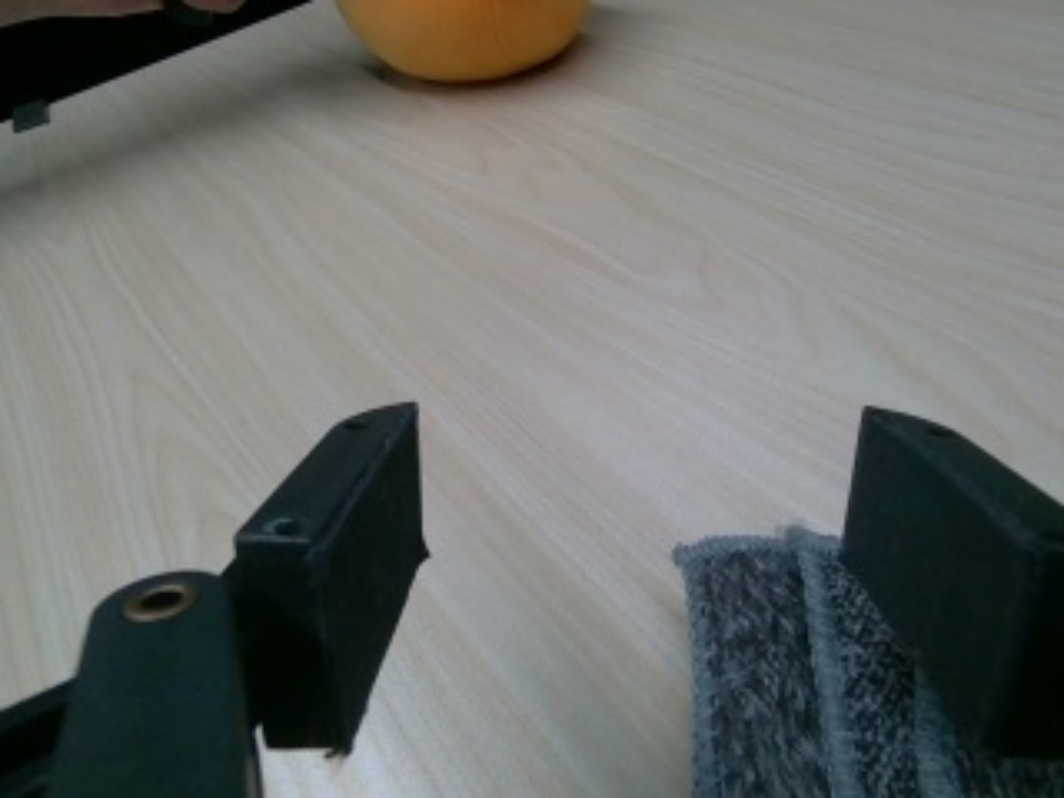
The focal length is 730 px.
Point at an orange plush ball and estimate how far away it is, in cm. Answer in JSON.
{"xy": [443, 41], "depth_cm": 36.8}
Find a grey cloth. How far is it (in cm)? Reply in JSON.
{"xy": [816, 713], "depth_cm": 13.2}
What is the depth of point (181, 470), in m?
0.22
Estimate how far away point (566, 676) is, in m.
0.16
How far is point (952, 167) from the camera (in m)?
0.27
